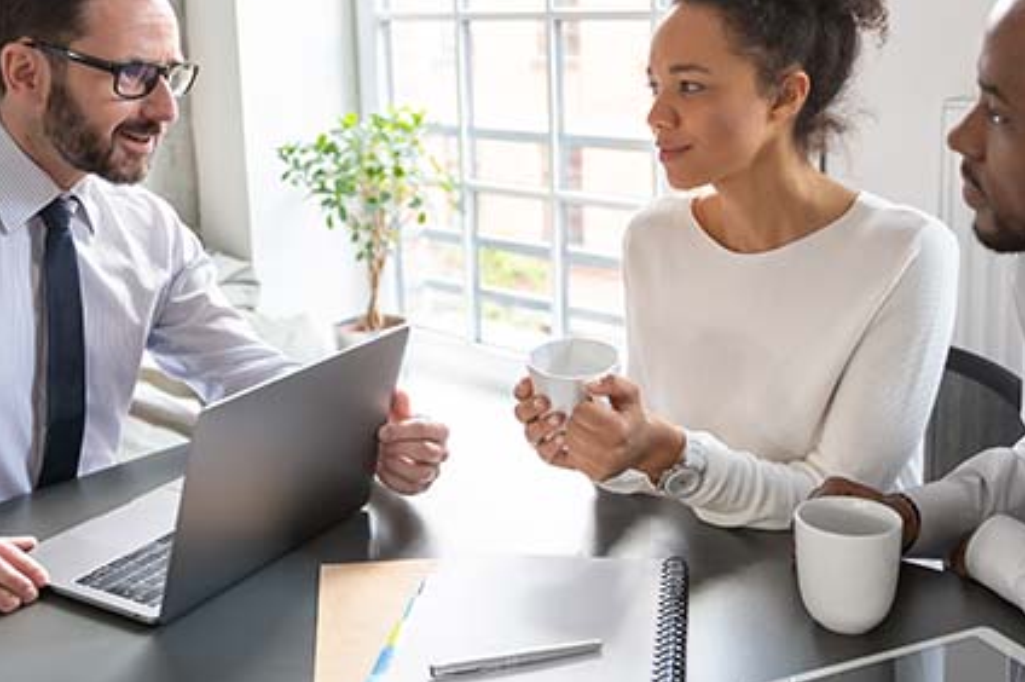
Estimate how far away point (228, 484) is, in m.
1.14
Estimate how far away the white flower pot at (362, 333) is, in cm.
325.6
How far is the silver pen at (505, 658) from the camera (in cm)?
94.6
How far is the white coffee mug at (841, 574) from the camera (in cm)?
99.4
